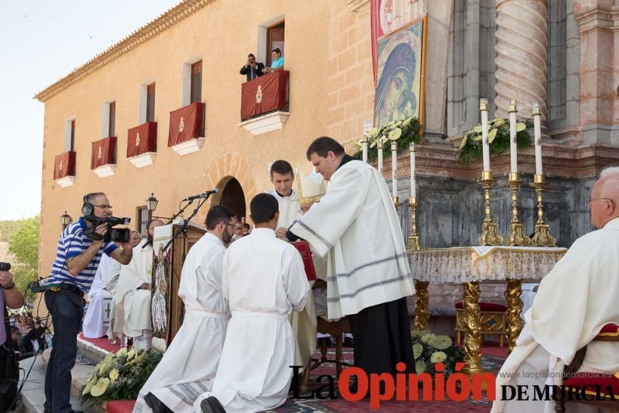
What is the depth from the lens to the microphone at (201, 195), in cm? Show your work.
Edges: (184, 200), (218, 189)
Physical size across the line of sight ~ 29.1 cm
Size in pixels = sqrt((218 - 184)**2 + (200 - 189)**2) = 36 px
Focal length ~ 730 px
Depth = focal length * physical size / size in pixels = 730 * 29.1 / 36 = 590.1 cm
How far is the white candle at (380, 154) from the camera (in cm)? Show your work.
Edges: (380, 138), (380, 173)
Physical size across the line of sight ~ 28.7 cm
Size in pixels = 173 - 138 = 35 px
Depth = focal length * physical size / size in pixels = 730 * 28.7 / 35 = 598.6 cm
